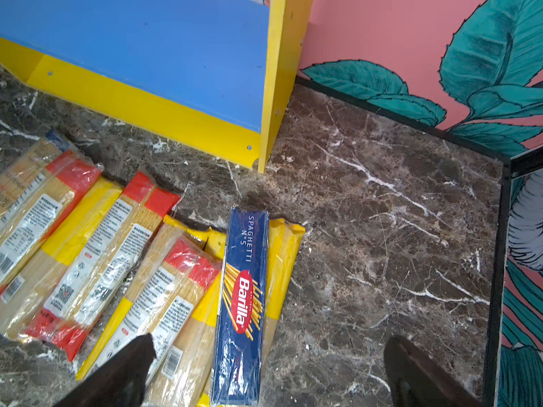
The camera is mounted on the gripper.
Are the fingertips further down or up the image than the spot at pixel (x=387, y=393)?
up
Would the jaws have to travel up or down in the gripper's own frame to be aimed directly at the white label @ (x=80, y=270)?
down
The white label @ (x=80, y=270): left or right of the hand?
left
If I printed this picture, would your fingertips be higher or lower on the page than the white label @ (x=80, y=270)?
lower
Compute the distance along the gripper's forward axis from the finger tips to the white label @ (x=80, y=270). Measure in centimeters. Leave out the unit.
23.0
